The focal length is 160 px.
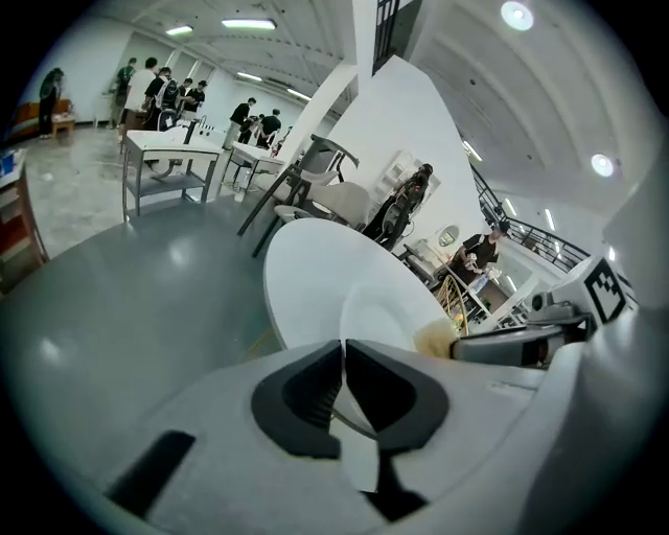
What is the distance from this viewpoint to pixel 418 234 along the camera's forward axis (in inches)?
131.53

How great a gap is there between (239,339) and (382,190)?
319.0cm

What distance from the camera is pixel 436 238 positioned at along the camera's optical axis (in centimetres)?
335.7

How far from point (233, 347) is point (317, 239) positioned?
2.149 ft

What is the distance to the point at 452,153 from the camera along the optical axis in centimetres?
245.7

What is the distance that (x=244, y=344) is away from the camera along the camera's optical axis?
61.3 cm

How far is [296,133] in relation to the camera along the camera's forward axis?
75.25 inches

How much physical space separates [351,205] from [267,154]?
1.57 m

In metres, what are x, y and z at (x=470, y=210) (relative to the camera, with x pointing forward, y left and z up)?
(2.972, -3.068, 1.275)

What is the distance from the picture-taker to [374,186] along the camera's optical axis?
2.90 metres

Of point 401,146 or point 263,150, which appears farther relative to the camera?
point 401,146

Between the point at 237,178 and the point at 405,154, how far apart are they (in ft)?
10.37

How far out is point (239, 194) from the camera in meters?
1.43

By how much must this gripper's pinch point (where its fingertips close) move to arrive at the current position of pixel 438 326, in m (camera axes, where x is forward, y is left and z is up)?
(0.027, -0.090, -0.008)

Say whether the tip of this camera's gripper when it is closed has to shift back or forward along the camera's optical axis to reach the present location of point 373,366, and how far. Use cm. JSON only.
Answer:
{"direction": "back", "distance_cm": 3.7}

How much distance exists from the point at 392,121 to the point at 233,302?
12.360 ft

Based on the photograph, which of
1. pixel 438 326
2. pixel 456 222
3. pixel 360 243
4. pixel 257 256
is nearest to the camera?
pixel 438 326

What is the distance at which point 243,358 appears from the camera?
0.56 meters

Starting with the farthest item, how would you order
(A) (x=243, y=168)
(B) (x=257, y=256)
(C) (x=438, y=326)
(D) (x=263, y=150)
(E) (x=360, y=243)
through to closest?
(A) (x=243, y=168) > (D) (x=263, y=150) > (B) (x=257, y=256) > (E) (x=360, y=243) > (C) (x=438, y=326)

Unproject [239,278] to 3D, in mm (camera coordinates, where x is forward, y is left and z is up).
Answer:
(872, 611, -84)

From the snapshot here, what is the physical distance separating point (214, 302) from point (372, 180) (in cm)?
319.7

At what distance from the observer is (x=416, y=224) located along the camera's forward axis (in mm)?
3227

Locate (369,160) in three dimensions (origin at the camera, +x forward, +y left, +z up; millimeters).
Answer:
(2754, -583, 2059)

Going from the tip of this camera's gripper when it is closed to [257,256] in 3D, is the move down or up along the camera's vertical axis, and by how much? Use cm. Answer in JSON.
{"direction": "up", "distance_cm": 11.5}

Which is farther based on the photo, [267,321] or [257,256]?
[257,256]

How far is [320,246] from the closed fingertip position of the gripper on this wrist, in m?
0.21

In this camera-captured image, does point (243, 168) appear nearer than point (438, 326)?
No
